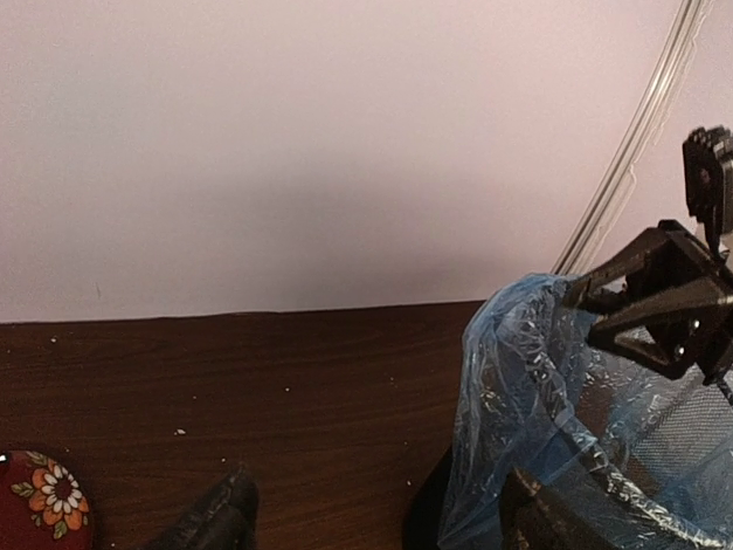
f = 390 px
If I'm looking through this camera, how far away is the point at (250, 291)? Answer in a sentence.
The photo places the point at (250, 291) at a depth of 0.528 metres.

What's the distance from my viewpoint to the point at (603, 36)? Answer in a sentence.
In camera coordinates, the point at (603, 36) has a depth of 0.491 metres.

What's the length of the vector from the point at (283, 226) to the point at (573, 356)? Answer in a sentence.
The point at (283, 226) and the point at (573, 356) sit about 0.367 metres from each other.

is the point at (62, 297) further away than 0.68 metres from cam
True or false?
false

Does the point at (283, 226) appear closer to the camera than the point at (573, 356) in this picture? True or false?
false

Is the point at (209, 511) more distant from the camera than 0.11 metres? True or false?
false

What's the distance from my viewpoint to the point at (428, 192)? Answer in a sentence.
In this image, the depth of the point at (428, 192) is roughly 0.552 metres.

